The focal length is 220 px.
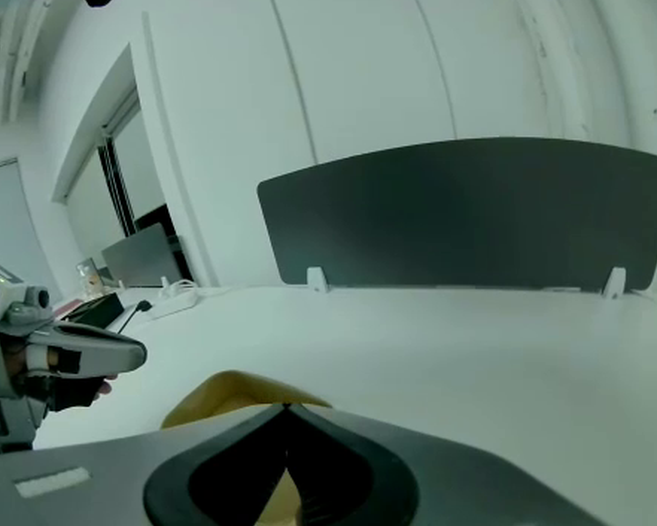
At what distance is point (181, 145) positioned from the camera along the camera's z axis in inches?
23.81

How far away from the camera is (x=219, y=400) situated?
207 mm

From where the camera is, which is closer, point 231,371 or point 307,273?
point 231,371

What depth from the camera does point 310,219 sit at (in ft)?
1.439

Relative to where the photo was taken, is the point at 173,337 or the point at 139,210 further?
the point at 139,210

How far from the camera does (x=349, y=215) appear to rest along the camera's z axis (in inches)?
16.21

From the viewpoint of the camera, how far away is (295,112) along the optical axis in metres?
0.482

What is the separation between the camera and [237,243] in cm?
66.2

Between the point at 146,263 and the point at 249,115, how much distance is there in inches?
26.89

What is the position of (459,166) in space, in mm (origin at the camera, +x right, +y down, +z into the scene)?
(200, -148, 322)

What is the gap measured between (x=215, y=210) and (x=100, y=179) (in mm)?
1308

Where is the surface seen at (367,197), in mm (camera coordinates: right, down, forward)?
(67, -112, 389)

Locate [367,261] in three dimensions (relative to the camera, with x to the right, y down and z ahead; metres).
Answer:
(0.074, -0.003, 0.433)

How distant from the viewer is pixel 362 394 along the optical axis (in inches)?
9.00

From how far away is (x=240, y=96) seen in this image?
1.643ft

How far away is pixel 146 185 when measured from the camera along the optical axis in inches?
37.87

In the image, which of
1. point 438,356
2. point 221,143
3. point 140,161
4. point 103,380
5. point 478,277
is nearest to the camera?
point 103,380

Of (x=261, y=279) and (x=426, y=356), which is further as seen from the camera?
(x=261, y=279)

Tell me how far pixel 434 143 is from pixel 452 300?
253mm

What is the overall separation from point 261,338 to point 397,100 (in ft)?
1.745

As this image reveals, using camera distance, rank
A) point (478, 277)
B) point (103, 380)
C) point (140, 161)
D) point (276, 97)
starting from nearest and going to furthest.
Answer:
point (103, 380)
point (478, 277)
point (276, 97)
point (140, 161)

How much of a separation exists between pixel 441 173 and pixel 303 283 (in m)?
0.341

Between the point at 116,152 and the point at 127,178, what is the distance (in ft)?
0.653
